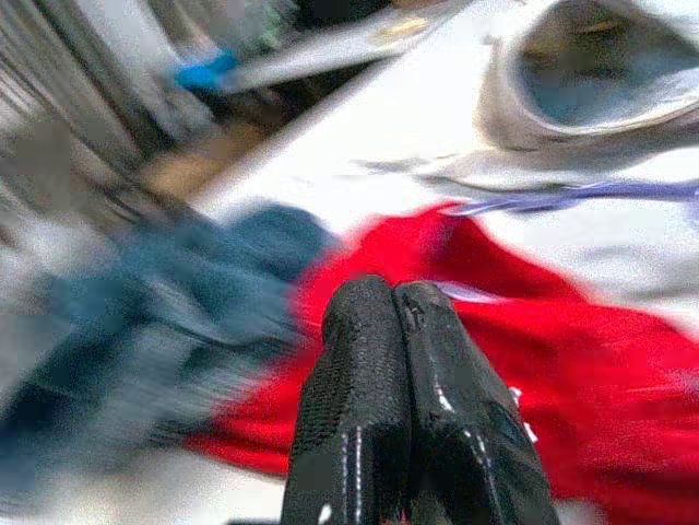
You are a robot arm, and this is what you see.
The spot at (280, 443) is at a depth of 25 cm.
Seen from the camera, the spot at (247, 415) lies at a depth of 26 cm.
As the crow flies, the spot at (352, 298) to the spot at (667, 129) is 36 cm.
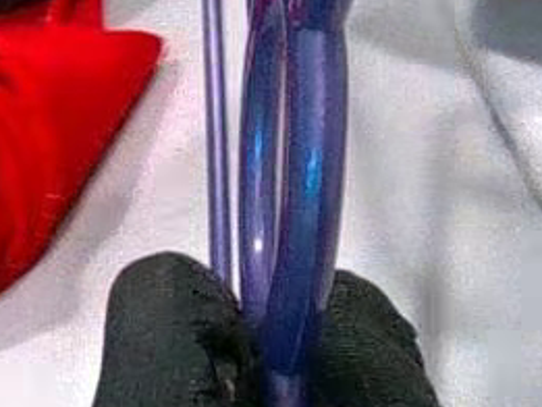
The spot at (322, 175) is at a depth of 7 cm.
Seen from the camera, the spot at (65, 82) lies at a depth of 30 cm.
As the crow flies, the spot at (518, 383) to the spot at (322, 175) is 14 cm.
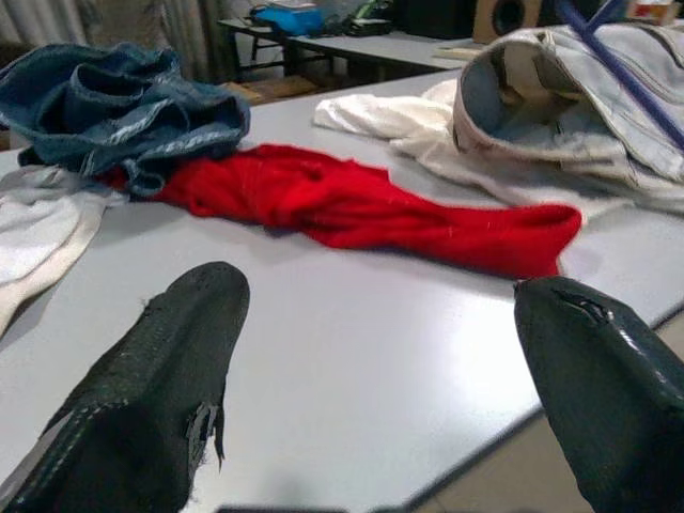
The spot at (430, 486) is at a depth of 21 cm.
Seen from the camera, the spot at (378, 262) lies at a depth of 36 cm.
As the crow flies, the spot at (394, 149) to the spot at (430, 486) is 46 cm.
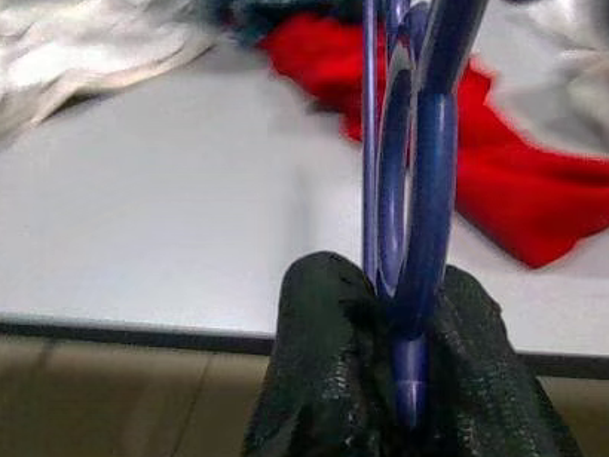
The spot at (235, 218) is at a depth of 37 cm.
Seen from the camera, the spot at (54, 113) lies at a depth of 51 cm.
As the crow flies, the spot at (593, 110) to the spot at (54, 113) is 43 cm.
